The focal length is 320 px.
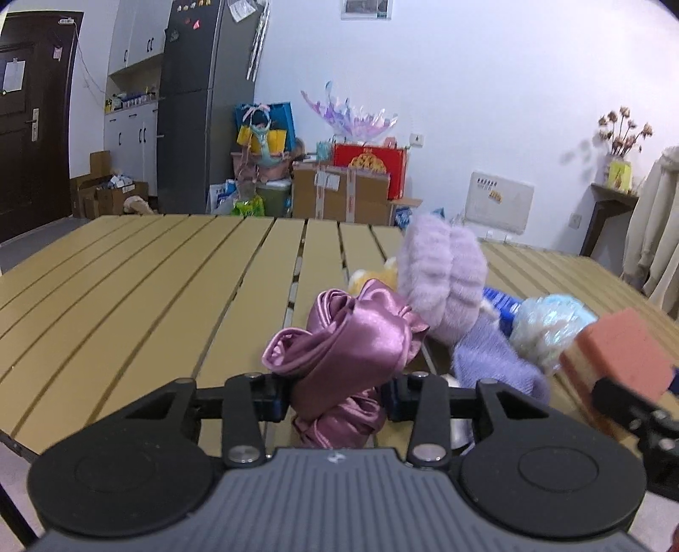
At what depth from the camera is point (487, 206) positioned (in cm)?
182.5

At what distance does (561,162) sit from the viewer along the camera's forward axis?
154.8 centimetres

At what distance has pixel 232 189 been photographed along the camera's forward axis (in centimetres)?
189.6

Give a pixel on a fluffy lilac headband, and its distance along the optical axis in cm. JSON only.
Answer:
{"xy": [441, 276], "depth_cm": 20.6}

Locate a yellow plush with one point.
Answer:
[369,276]

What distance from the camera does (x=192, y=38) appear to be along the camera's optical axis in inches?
57.06

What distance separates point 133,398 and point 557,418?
221 mm

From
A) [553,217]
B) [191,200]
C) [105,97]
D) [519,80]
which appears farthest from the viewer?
[105,97]

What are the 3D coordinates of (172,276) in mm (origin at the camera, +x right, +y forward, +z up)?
(-192, 330, 8)

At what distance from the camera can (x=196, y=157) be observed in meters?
1.793

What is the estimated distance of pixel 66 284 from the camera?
0.282m

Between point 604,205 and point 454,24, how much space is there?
1493 mm

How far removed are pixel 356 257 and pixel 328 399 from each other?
33.3 cm

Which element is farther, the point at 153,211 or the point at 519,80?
the point at 153,211

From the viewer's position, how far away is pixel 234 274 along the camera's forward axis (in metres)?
0.350

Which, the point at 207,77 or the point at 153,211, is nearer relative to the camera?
the point at 207,77

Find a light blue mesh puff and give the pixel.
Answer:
[551,327]

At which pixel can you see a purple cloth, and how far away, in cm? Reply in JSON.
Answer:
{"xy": [492, 361], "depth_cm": 18.3}

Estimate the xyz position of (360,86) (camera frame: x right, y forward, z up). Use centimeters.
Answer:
(14.4, 180.2, 130.0)

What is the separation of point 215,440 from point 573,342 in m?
0.213

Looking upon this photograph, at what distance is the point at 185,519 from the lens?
0.122 feet

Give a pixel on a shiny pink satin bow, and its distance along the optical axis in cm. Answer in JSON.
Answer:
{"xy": [348, 339], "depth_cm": 10.6}

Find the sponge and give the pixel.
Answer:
(619,361)
